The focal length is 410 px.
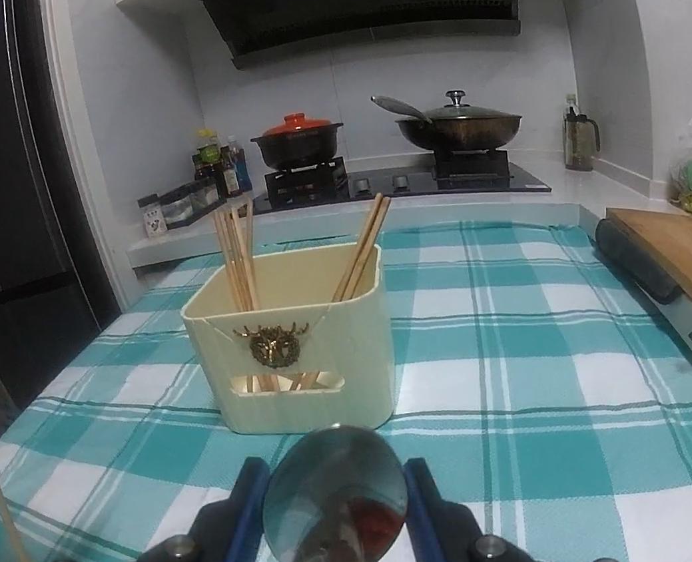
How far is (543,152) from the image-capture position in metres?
1.20

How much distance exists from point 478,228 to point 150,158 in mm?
892

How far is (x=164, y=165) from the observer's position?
1.11 metres

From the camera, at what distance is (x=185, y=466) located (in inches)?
12.54

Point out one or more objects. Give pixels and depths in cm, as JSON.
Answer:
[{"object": "metal spoon", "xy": [334, 499], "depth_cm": 8.9}, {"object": "desk", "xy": [541, 405], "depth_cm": 32.1}]

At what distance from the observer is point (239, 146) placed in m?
1.33

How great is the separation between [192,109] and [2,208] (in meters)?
0.70

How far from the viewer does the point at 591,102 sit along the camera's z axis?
3.264ft

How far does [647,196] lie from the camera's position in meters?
0.74

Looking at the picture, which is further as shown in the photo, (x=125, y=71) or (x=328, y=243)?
(x=125, y=71)

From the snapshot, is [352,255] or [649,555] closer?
[649,555]

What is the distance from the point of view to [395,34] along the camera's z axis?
3.561 feet

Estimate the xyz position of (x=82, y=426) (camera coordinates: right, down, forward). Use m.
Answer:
(-0.317, 0.160, 0.392)

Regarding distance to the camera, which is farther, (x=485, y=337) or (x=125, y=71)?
(x=125, y=71)

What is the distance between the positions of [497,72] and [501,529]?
129.6 cm

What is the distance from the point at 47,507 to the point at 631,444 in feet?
1.77

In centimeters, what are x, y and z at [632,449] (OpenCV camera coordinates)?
(23.5, 12.2, 25.1)

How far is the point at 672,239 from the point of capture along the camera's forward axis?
441mm
